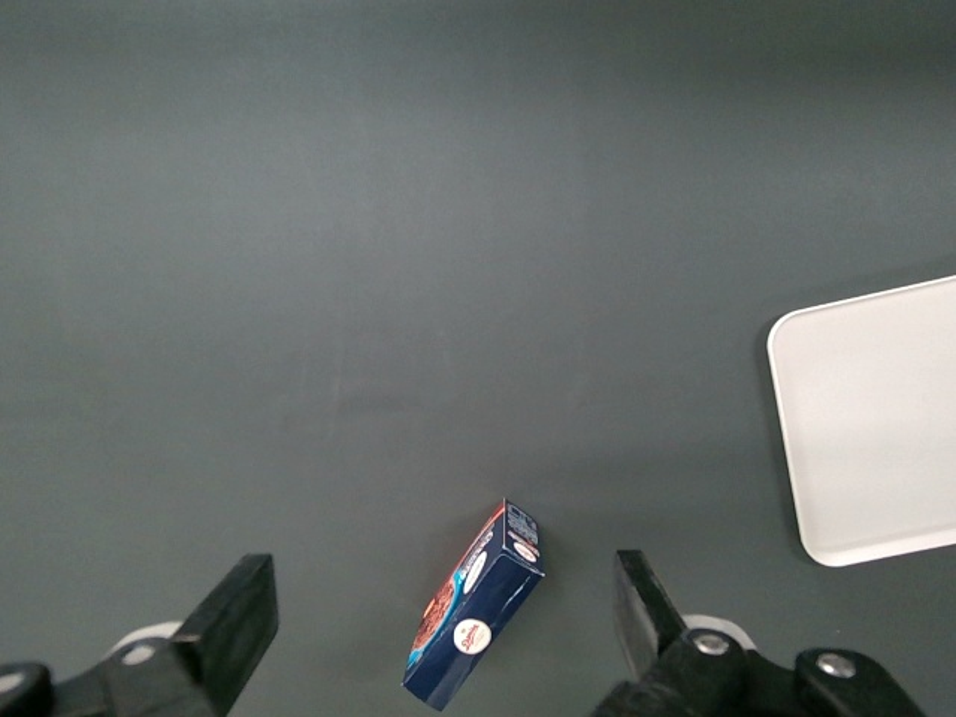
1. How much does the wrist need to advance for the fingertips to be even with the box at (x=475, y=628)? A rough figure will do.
28 cm or so.
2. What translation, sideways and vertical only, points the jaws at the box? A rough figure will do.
Move 1 cm to the right and 21 cm down to align with the box.
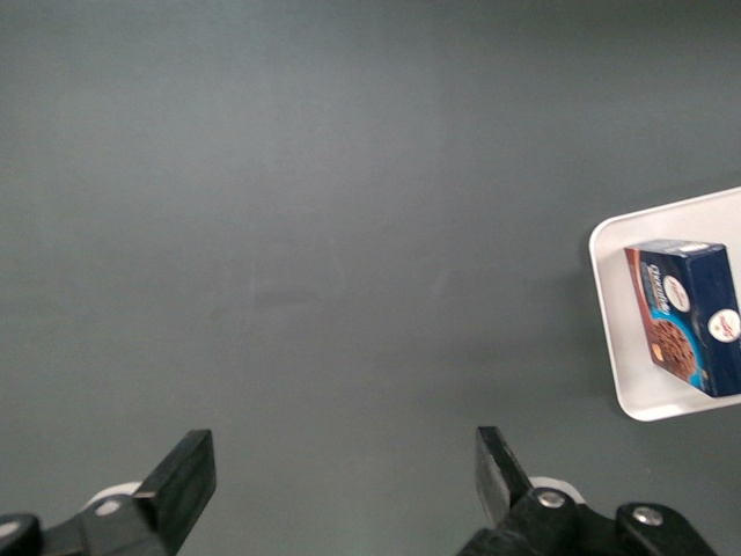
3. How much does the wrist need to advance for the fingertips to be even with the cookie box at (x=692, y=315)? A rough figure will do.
28 cm or so.
